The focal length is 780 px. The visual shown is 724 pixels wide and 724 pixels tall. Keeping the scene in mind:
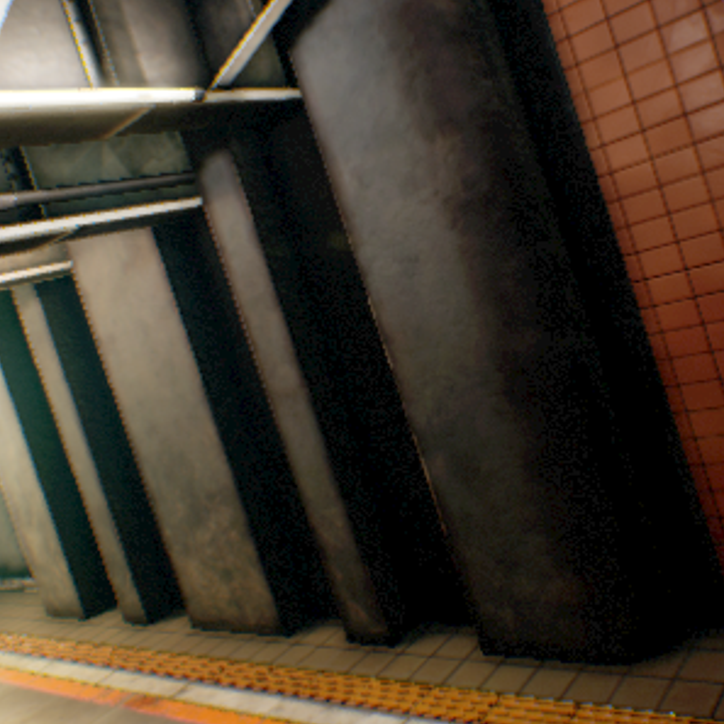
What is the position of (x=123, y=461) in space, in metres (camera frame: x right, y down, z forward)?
(-2.78, 1.12, 9.75)

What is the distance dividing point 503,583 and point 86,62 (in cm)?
466

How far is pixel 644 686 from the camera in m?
5.10

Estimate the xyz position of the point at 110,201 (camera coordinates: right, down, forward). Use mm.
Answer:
(-2088, -1388, 6701)

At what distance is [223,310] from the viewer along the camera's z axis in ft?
25.6

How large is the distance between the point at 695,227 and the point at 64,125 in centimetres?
411

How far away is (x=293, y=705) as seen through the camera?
6.58 metres

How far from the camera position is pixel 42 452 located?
10.7 metres

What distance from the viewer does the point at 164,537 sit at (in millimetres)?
9010

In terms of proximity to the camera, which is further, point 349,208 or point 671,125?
point 349,208

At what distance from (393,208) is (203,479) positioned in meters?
3.90

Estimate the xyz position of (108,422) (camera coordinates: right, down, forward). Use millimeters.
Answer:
(-2950, 661, 9688)

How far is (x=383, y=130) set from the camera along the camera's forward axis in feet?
17.7

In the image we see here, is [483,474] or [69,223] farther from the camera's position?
[69,223]

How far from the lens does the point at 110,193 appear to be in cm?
637

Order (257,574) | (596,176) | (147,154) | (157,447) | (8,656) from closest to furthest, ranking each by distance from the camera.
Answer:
(596,176) < (147,154) < (257,574) < (157,447) < (8,656)

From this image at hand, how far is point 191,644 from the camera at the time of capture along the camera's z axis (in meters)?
8.64

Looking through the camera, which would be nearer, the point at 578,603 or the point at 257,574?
the point at 578,603

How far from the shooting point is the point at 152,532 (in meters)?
9.89

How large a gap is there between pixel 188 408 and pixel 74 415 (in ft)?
7.39

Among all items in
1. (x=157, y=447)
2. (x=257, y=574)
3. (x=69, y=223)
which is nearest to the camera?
(x=69, y=223)

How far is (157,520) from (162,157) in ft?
15.0

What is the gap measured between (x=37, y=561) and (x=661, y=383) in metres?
9.23
